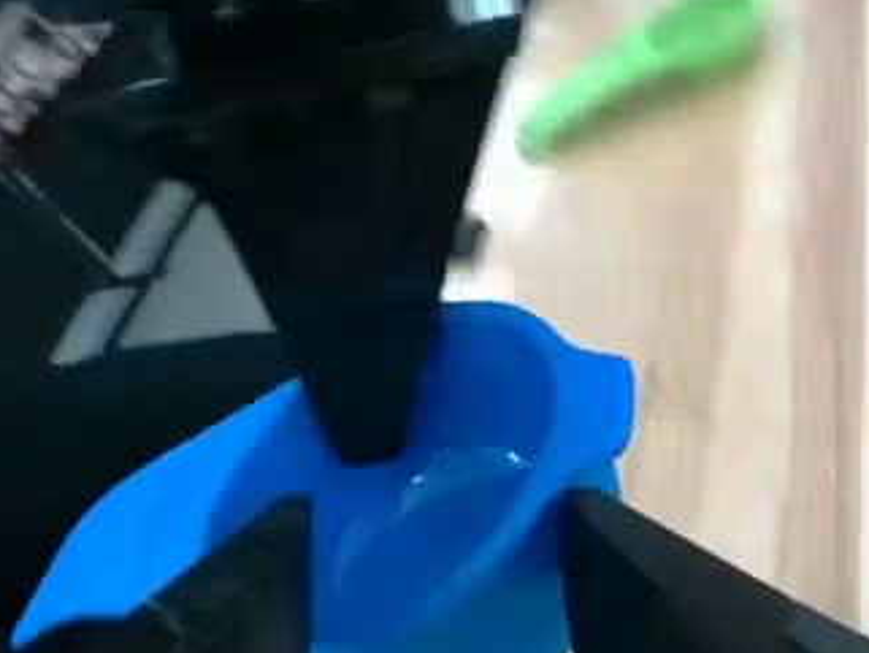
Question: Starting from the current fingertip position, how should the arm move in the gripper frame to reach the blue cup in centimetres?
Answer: Right by 0.1 cm, then down by 1.2 cm, then back by 0.5 cm.

